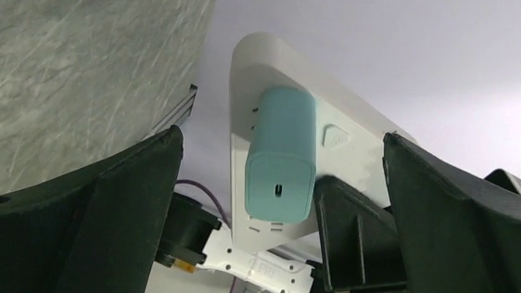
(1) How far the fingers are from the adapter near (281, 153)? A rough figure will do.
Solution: ~1 centimetre
